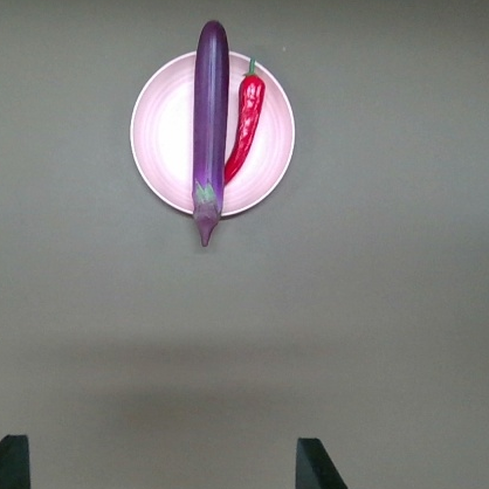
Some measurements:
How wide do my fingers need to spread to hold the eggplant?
Probably around 37 millimetres.
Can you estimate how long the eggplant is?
It's 247 millimetres long.
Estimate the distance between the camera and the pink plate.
Close to 558 millimetres.
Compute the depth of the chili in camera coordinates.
Around 545 millimetres.
